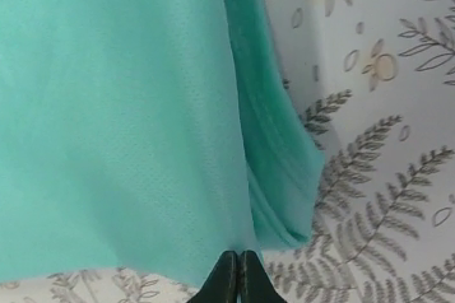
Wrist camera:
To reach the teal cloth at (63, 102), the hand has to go left.
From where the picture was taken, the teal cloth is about 19.0cm away.
